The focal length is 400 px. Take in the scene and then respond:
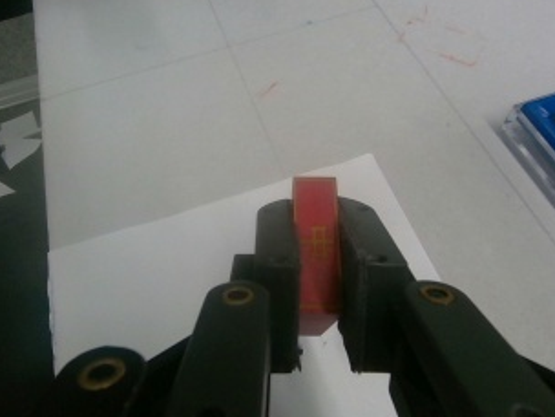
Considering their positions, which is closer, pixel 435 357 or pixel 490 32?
pixel 435 357

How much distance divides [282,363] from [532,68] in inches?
8.27

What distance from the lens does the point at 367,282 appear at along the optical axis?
0.243ft

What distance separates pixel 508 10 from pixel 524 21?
0.039ft

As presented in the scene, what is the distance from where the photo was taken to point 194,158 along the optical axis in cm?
18.9

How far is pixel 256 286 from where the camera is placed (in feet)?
0.24

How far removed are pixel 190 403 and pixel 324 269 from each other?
0.05 metres

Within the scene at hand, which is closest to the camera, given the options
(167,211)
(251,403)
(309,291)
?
(251,403)

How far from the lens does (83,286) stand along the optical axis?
161 mm

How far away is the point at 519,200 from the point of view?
0.17 metres

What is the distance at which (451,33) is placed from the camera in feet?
0.72

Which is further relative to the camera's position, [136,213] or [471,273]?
[136,213]

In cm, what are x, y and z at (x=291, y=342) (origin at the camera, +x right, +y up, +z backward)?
(0.3, -2.6, -7.8)

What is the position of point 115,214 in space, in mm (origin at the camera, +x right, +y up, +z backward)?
(-72, -3, -177)

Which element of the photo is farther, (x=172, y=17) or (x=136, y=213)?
(x=172, y=17)

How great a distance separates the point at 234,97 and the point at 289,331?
0.506 ft

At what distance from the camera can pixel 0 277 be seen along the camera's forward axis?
0.565 ft

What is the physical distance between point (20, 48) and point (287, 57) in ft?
4.41

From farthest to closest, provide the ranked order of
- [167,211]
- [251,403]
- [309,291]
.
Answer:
[167,211], [309,291], [251,403]

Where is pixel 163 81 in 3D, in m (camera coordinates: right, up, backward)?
(-0.062, 0.069, -0.215)

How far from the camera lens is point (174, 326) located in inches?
5.97

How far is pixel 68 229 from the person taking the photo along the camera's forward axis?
0.17 metres

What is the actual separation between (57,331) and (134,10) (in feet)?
0.64
